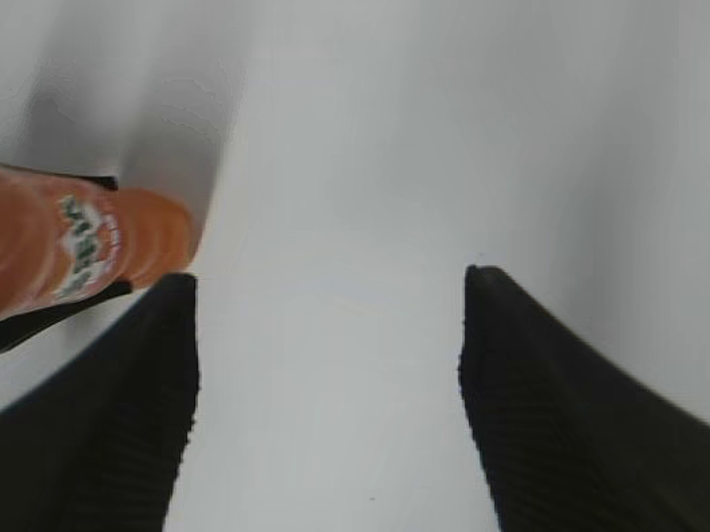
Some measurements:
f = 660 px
> What's the fingertip-to-target distance if the target is the bottle at (26, 243)? Answer in a sentence.
The straight-line distance between the gripper tips and the bottle at (26, 243) is 15.3 cm.
